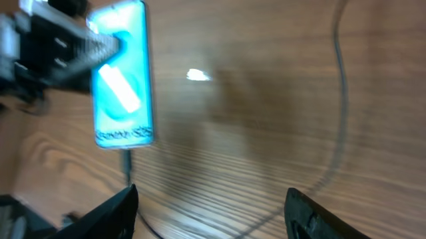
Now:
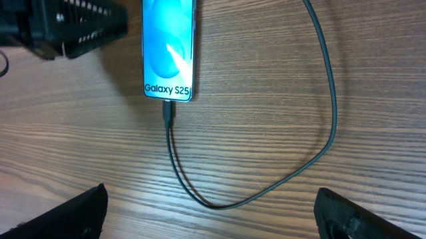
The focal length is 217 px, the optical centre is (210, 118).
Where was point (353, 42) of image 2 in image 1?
[405, 111]
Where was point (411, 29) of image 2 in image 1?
out of view
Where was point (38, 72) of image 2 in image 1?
hidden
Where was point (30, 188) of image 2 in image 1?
[92, 182]
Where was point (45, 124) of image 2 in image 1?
hidden
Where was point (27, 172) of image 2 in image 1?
[96, 168]
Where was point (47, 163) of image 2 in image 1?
[115, 163]
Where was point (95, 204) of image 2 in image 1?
on the gripper
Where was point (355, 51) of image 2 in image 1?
[406, 118]
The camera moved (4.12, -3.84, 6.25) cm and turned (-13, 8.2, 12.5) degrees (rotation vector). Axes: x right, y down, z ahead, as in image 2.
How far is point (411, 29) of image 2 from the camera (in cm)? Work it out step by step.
In image 1: out of view, so can't triangulate
Depth ~ 17.1 cm
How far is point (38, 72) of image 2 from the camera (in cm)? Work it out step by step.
In image 1: hidden, so can't triangulate
Depth ~ 35.8 cm
